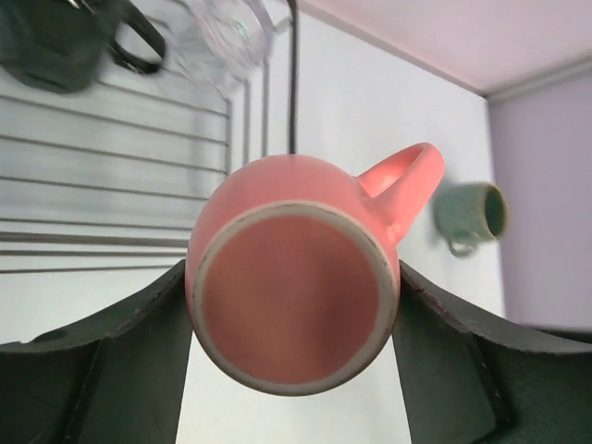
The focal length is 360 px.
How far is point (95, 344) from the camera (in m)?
0.07
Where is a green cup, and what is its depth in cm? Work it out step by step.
Location: (469, 210)
Edge pixels: (439, 232), (503, 199)
Apparent size = sqrt((503 - 439)**2 + (232 - 199)**2) = 72 px
Actual size ~ 12.0 cm
Distance from the camera = focal length * actual size / apparent size = 360 * 12.0 / 72 = 60.0 cm
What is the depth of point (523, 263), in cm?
75.6
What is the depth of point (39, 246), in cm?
28.0
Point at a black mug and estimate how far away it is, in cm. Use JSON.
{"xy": [54, 41], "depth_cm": 23.5}
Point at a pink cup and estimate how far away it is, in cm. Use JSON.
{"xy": [292, 277], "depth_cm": 9.7}
